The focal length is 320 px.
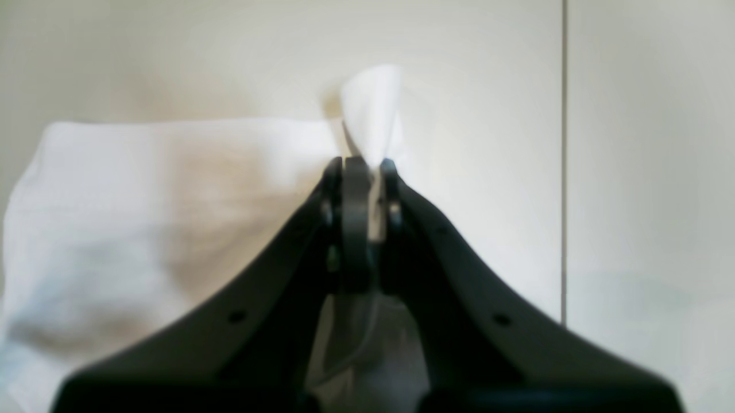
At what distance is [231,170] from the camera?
0.406 ft

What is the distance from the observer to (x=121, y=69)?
12.9 cm

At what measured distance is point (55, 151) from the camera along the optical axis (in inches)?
4.95

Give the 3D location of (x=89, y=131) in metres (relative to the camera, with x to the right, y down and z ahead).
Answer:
(-0.113, -0.031, 0.127)

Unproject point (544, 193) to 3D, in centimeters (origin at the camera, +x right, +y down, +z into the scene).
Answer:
(6.7, -0.5, 11.9)

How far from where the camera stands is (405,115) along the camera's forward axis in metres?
0.123

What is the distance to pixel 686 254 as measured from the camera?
11.5cm

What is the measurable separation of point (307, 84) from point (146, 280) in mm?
100

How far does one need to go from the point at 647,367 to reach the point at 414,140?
0.118m

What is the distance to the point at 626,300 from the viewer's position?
0.373 ft

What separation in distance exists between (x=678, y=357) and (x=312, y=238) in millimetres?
138

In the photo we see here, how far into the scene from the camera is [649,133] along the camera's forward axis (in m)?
0.119

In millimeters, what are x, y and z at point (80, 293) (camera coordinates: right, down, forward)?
(-112, 34, 122)

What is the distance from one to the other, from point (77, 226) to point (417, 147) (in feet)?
0.443

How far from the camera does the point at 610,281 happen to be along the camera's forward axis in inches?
4.51

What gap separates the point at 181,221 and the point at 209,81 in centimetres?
5.7

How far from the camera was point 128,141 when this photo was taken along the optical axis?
0.126m

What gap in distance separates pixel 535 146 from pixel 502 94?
2.4 centimetres
